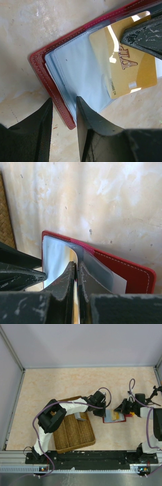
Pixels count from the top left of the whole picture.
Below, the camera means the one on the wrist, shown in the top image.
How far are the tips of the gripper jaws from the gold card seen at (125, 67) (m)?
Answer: 0.072 m
